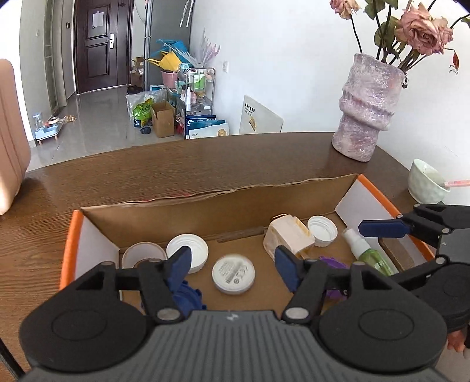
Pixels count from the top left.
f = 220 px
2 cm wide hole, the white round labelled lid @ (233,278) pass or not
(A) Yes
(B) No
B
Guess how far the green spray bottle @ (367,253) is from the lens.
(A) 20.8 cm
(B) 42.0 cm
(C) 170.6 cm
(D) 84.7 cm
A
How distant is the vase @ (367,109) from the blue cap @ (188,297)?
(A) 45.2 cm
(B) 21.7 cm
(C) 10.4 cm
A
How far is the open cardboard box @ (206,197) from where the picture was taken?
(A) 12.9 cm
(B) 19.4 cm
B
Give me the depth of the blue cap @ (188,297).
(A) 51.3 cm
(B) 24.0 cm
(C) 35.1 cm
(D) 16.4 cm
D
